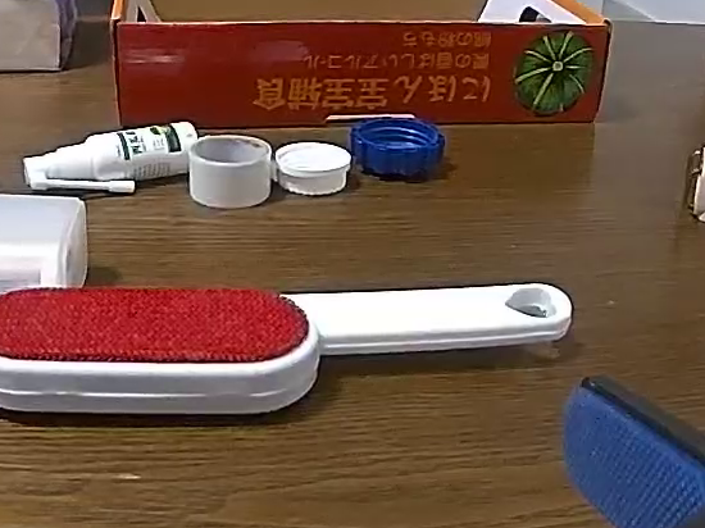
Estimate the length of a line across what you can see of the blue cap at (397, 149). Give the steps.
Real span ≈ 5.2 cm
Edges: (351, 149), (444, 149)
Span in pixels = 444 - 351 = 93 px
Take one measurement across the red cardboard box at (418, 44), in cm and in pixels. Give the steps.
Real span ≈ 32.2 cm
Edges: (113, 44), (609, 44)
Span in pixels = 609 - 113 = 496 px
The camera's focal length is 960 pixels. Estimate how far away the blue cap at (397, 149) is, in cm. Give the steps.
Depth = focal length · real span / span in pixels = 960 · 5.2 / 93 = 53.7 cm
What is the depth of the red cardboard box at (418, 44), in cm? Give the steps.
Depth = focal length · real span / span in pixels = 960 · 32.2 / 496 = 62.3 cm
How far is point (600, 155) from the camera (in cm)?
57.7
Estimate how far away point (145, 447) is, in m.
0.319
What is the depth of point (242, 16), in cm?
80.7
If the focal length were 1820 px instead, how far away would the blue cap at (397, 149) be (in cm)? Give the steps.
Depth = focal length · real span / span in pixels = 1820 · 5.2 / 93 = 101.8 cm
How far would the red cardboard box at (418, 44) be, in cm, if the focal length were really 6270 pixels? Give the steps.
Depth = focal length · real span / span in pixels = 6270 · 32.2 / 496 = 407.0 cm
